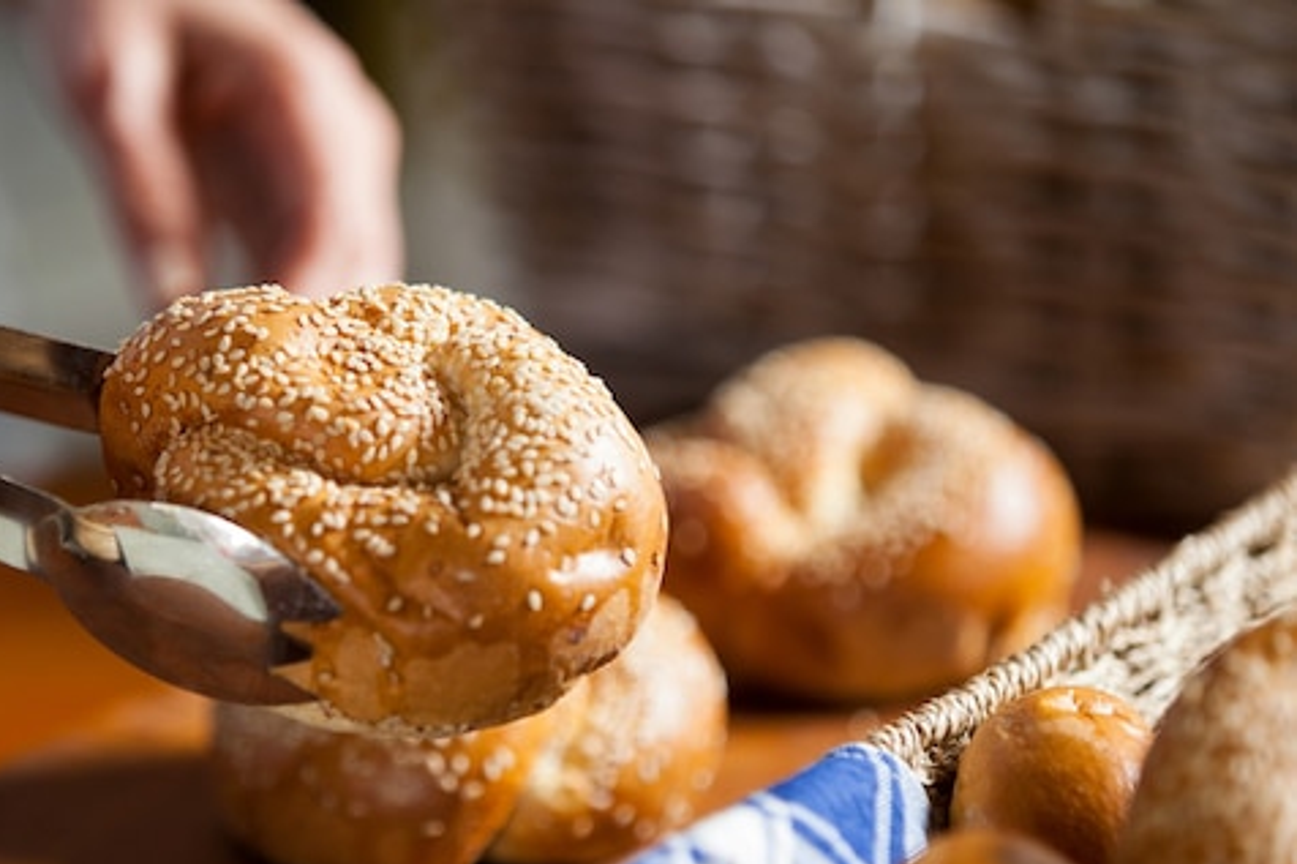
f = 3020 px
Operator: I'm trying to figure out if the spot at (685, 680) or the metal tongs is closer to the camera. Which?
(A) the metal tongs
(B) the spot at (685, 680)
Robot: (A) the metal tongs
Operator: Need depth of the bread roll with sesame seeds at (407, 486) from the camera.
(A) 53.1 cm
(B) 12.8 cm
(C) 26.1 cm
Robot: (A) 53.1 cm
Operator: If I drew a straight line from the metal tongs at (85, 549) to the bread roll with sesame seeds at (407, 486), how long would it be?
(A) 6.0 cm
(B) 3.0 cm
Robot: (A) 6.0 cm
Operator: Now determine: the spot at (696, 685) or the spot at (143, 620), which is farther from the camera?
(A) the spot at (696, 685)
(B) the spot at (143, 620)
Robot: (A) the spot at (696, 685)
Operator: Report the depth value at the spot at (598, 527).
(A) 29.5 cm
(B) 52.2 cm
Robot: (B) 52.2 cm
